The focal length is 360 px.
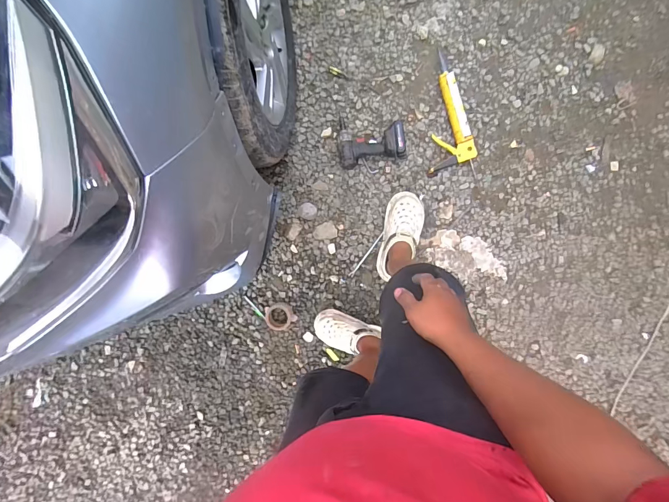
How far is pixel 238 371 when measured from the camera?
1374 mm

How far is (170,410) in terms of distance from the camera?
140.2 centimetres

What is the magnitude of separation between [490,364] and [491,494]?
0.439 ft

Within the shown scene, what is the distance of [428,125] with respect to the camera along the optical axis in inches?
48.42

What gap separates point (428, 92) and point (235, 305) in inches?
40.22

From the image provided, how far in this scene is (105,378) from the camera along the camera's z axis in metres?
1.413

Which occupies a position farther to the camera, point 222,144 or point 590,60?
point 590,60

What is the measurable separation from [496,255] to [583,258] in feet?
0.931

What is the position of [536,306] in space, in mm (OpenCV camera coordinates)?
(706, 195, 1255)

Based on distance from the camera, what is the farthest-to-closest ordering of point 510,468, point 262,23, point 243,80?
point 262,23 > point 243,80 > point 510,468

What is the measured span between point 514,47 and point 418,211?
24.34 inches

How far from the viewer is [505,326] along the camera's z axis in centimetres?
127.1

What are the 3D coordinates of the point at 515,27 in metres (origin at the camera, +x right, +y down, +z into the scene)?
(0.588, -0.725, 1.167)

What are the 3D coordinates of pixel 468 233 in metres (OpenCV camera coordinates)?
(0.466, -0.059, 1.252)

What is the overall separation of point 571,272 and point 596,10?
839mm

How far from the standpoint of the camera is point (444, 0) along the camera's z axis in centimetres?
118.1

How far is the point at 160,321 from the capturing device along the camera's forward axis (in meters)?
1.366

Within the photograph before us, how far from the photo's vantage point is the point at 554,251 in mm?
1231

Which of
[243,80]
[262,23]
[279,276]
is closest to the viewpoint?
[243,80]

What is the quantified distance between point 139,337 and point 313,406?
0.936 metres

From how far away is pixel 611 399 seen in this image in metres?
1.253

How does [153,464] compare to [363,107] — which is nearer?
[363,107]

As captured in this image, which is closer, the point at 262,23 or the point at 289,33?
the point at 262,23
